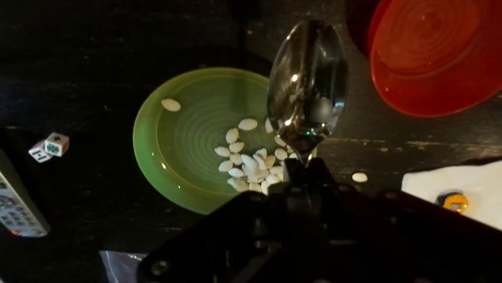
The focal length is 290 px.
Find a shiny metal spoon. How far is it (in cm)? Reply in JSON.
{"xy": [308, 78], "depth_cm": 14.6}
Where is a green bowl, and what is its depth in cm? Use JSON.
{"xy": [147, 157], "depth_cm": 30.3}
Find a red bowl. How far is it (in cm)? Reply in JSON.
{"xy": [427, 59], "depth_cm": 25.3}
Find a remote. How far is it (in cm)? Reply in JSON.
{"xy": [17, 200], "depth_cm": 34.3}
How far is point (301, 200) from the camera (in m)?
0.119
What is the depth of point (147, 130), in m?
0.286
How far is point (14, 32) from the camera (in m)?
0.246
